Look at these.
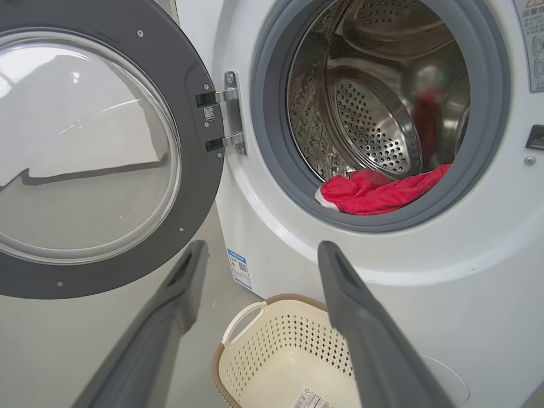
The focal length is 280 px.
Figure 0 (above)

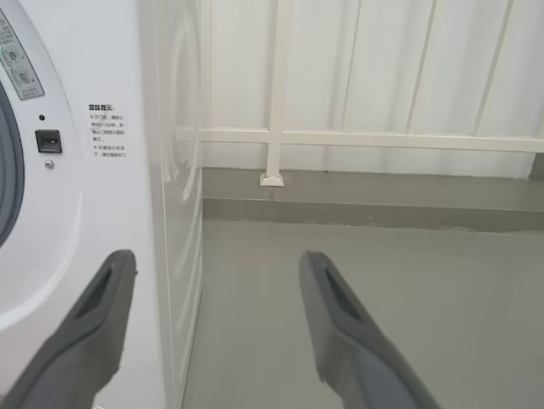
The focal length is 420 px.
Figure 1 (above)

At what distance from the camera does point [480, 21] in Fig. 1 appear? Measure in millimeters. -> 1314 mm
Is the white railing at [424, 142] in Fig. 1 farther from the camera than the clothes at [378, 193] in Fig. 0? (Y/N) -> Y
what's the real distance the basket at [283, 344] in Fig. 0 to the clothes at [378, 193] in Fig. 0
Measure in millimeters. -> 382 mm
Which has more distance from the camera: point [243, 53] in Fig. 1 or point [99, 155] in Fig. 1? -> point [243, 53] in Fig. 1
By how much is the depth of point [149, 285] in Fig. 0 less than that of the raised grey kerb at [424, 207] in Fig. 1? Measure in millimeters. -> 486 mm
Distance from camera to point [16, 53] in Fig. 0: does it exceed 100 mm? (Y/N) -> Y
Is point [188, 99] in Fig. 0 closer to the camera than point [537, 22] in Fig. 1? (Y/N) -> Y
